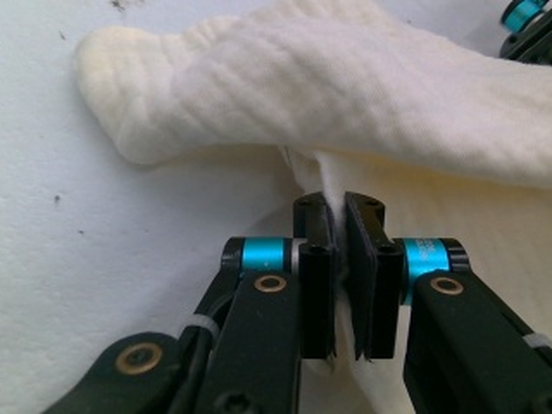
The z-distance from the camera to point column 468, row 130 is 95 millimetres.
Looking at point column 154, row 73 and point column 449, row 269, the one further back is point column 154, row 73.
In the depth comparison of point column 347, row 378 and point column 413, row 187, the closer one is point column 347, row 378.
The z-distance from the camera to point column 56, row 218 is 112 millimetres.
Measured in 3D, the distance from point column 347, row 378 to point column 154, row 73 is 98 millimetres.
Point column 285, row 94 has a depth from the camera of 96 millimetres.
The real-world distance between point column 285, row 94 and point column 449, row 269 is approximately 58 millimetres.
